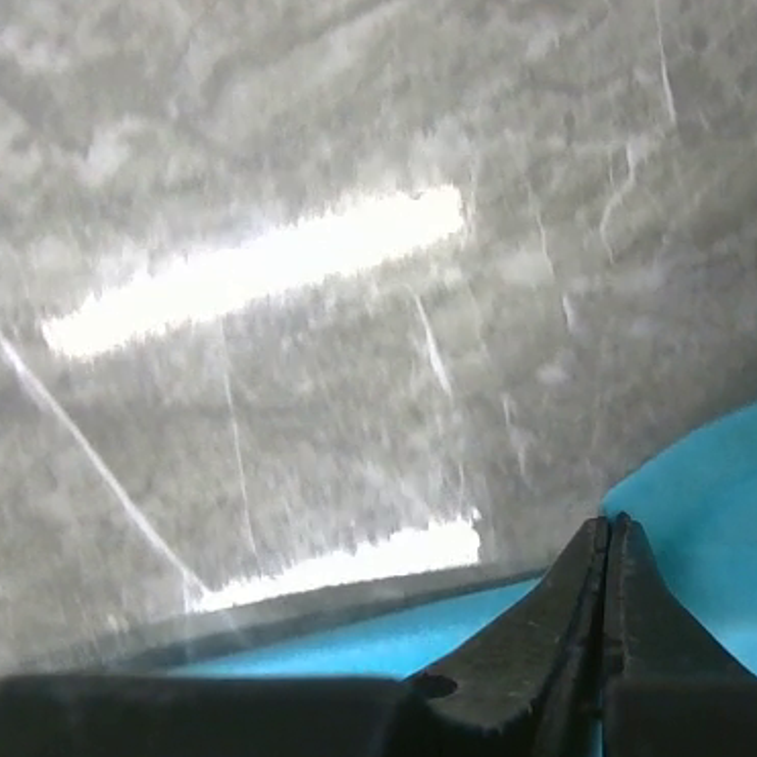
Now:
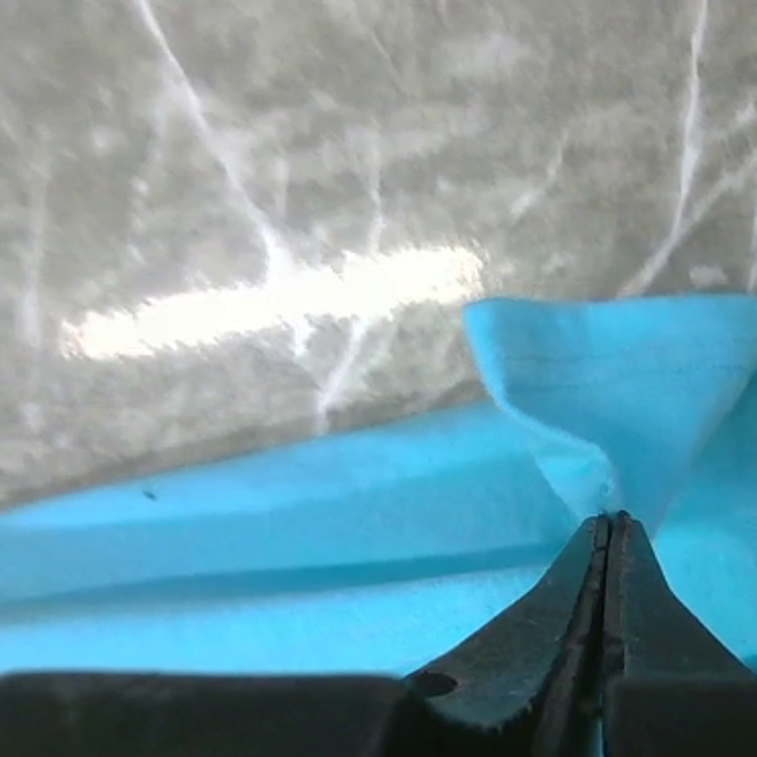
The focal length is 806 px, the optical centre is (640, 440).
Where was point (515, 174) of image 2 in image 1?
hidden
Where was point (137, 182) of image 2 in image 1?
hidden
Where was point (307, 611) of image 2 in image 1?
out of view
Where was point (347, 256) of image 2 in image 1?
hidden
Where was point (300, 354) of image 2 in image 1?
out of view
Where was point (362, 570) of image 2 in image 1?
out of view
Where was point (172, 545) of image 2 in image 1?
out of view
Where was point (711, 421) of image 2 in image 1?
out of view
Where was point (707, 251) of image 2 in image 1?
out of view
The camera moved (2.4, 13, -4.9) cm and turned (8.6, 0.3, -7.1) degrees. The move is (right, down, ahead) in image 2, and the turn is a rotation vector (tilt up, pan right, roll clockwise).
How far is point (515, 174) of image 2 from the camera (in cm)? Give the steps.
Match in image 1: hidden, so can't triangulate
Depth ≈ 20.2 cm
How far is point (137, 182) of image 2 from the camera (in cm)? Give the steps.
Match in image 1: hidden, so can't triangulate
Depth ≈ 20.1 cm
